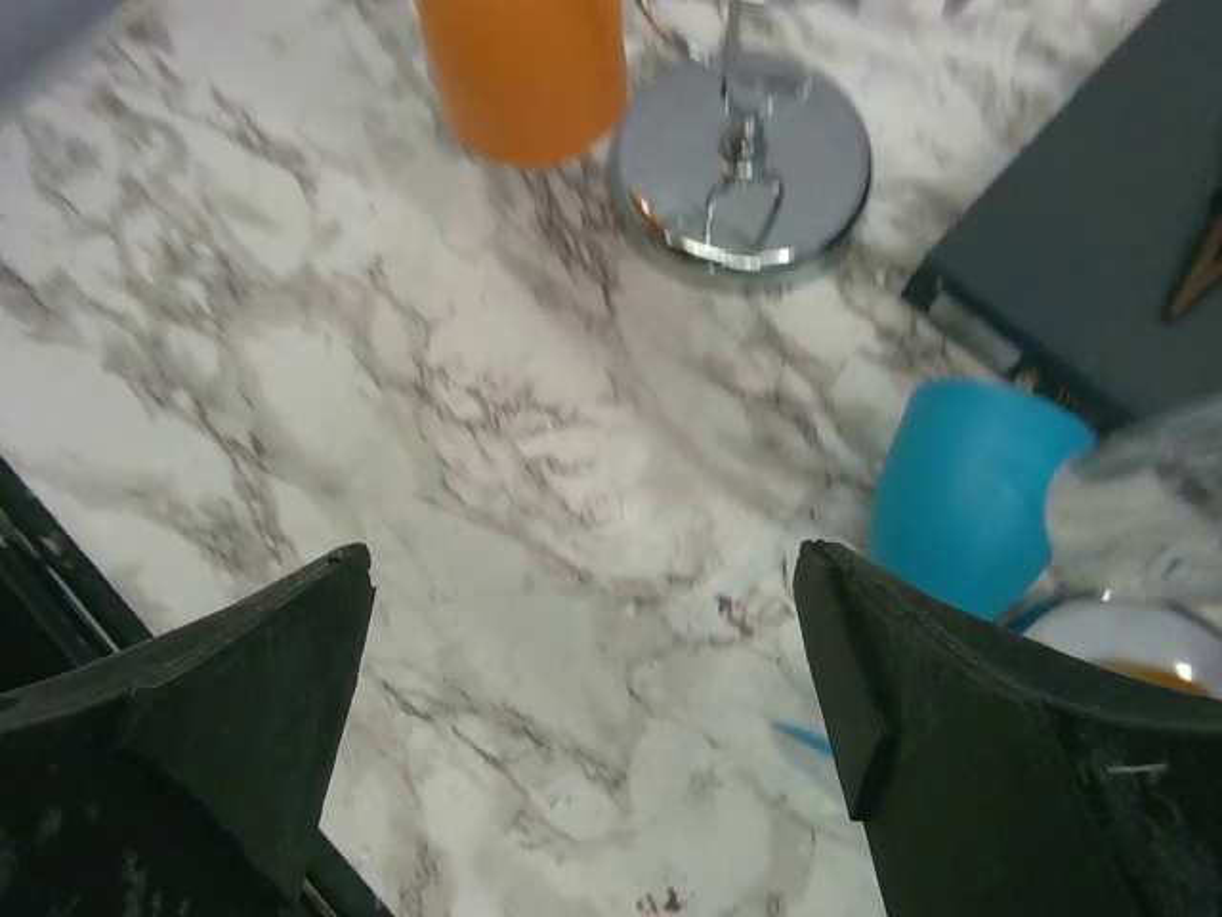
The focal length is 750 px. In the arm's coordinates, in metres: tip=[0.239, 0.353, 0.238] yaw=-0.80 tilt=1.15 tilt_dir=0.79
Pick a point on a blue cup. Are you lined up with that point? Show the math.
Blue cup: pixel (978, 453)
Spot straight below the gripper: (623, 631)
Offset right in the picture: about 0.147 m
Offset up in the picture: about 0.064 m
Picture right, in the arm's axes = (cos(yaw), sin(yaw)) = (cos(-0.80), sin(-0.80)) = (0.697, -0.717)
Picture up, in the arm's axes = (-sin(yaw), cos(yaw)) = (0.717, 0.697)
Move = offset right * picture right + offset up * picture up = 0.147 * (0.697, -0.717) + 0.064 * (0.717, 0.697) = (0.148, -0.061) m
New position = tip + move = (0.239, 0.353) + (0.148, -0.061) = (0.387, 0.292) m
Distance to move = sqrt(0.148^2 + (-0.061)^2) = 0.160 m
Lined up (within 0.02 m)? 0.160 >= 0.02, so no
